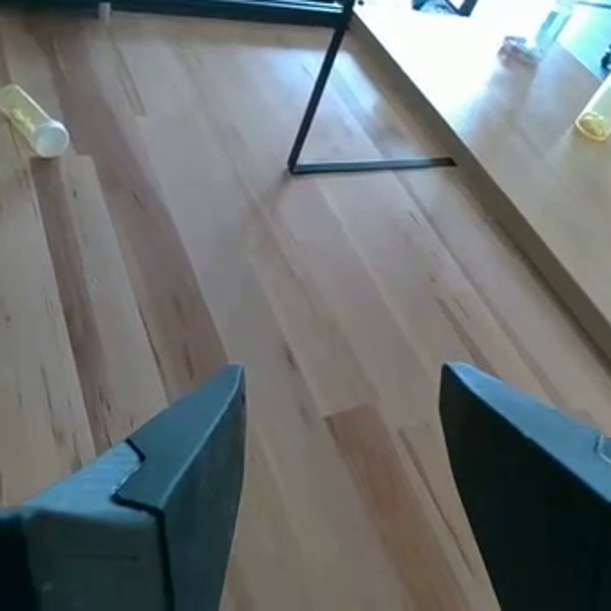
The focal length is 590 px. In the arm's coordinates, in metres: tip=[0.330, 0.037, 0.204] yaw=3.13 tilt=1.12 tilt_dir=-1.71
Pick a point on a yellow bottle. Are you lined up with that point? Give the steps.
Yellow bottle: pixel (42, 131)
Where the gripper would land if lowered straight down: below the image
Error right in the image ~ -0.153 m
Error up in the image ~ 0.305 m
Image right, in the arm's axes = (cos(yaw), sin(yaw)) = (cos(3.13), sin(3.13)) = (-1.000, 0.012)
Image up, in the arm's axes = (-sin(yaw), cos(yaw)) = (-0.012, -1.000)
Move = error right * image right + error up * image up = -0.153 * (-1.000, 0.012) + 0.305 * (-0.012, -1.000) = (0.149, -0.307) m
New position = tip + move = (0.330, 0.037) + (0.149, -0.307) = (0.479, -0.270) m
Distance to move = sqrt(0.149**2 + (-0.307)**2) = 0.341 m
Lined up (within 0.02 m)? 0.341 >= 0.02, so no
